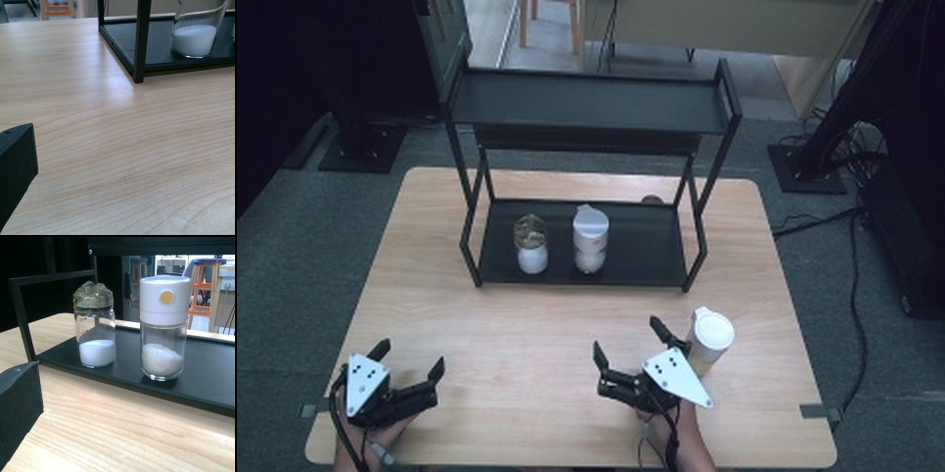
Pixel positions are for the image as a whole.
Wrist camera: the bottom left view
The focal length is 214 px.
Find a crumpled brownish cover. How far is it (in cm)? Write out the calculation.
Pixel: (93, 297)
Edge pixels: (73, 296), (112, 293)
Size in pixels = sqrt((112 - 73)^2 + (296 - 293)^2) = 39 px
Real size ≈ 5.2 cm
Depth = focal length * real size / size in pixels = 214 * 5.2 / 39 = 28.5 cm
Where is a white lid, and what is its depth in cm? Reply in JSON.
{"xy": [164, 309], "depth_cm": 23.5}
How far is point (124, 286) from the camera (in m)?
1.451
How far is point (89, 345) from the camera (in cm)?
30.7
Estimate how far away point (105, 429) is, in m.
0.223
